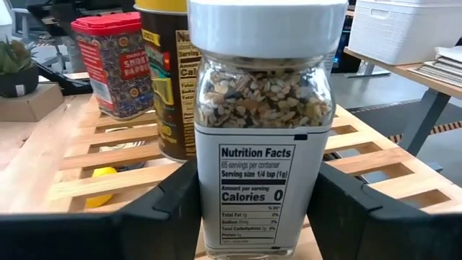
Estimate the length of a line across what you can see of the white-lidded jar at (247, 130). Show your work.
True size ~ 4.0 cm
Endpoints: (195, 130), (328, 130)
Size in pixels = 328 - 195 = 133 px
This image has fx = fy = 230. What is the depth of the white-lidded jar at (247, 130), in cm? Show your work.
Depth = focal length * true size / size in pixels = 230 * 4.0 / 133 = 6.9 cm
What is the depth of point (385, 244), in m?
0.053
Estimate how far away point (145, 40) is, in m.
0.132
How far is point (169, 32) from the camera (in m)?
0.117
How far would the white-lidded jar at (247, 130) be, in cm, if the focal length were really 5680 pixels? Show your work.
Depth = focal length * true size / size in pixels = 5680 * 4.0 / 133 = 170.8 cm
